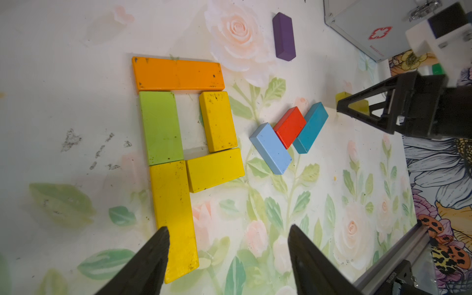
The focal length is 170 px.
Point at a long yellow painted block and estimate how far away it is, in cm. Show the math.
Location: (220, 132)
Edges: (212, 91), (223, 149)
Size in the image = √((223 − 212)² + (149 − 91)²) = 59 px
Real size ≈ 5.8 cm
Distance = focal length × real size ÷ size in the image = 170 × 5.8 ÷ 59 = 16.7 cm
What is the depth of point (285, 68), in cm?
26.2
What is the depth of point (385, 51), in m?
0.418
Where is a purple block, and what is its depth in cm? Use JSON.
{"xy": [284, 39], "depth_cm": 24.7}
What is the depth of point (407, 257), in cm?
40.5
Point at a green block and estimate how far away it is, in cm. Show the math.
Location: (158, 102)
Edges: (156, 91), (166, 162)
Size in the image = √((166 − 156)² + (162 − 91)²) = 72 px
Real size ≈ 5.9 cm
Distance = focal length × real size ÷ size in the image = 170 × 5.9 ÷ 72 = 13.9 cm
